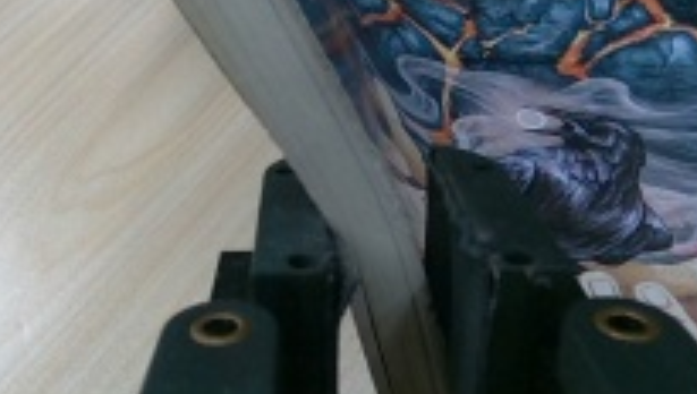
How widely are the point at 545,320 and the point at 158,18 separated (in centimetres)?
23.7

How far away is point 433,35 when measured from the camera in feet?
0.689

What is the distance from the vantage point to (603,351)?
67mm

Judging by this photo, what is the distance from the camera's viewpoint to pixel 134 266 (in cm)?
20.3

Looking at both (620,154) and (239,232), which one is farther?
(239,232)

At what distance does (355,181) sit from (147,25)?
21.7cm

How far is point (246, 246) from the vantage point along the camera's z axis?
197 millimetres

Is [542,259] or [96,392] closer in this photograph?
[542,259]

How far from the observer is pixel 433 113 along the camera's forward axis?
0.187 metres

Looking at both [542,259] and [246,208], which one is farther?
[246,208]

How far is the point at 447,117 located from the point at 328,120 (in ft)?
0.355

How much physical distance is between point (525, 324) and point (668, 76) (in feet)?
0.434

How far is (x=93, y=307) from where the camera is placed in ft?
0.647

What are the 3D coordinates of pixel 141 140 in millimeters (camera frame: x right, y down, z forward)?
(-67, -18, 236)

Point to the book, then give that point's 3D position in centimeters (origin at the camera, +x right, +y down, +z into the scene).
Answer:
(688, 73), at (8.4, -3.1, 18.4)

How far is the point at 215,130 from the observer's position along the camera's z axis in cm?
23.0

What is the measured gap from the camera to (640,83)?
18.5 centimetres

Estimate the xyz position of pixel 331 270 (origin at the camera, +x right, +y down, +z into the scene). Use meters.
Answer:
(-0.002, 0.008, 0.078)
